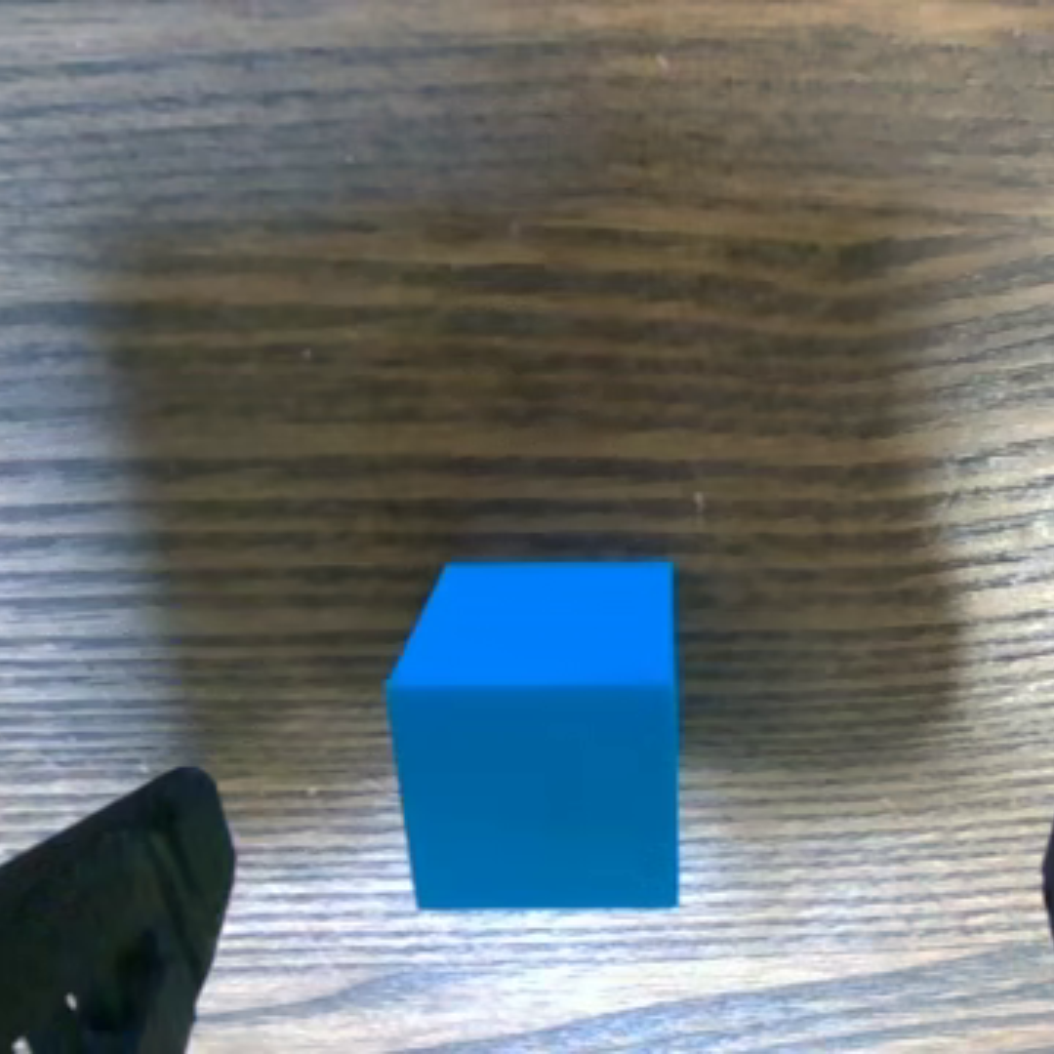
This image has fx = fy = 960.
- the blue cube near column 543, row 730 depth value: 84 mm
- the blue cube near column 543, row 730 width: 26 mm
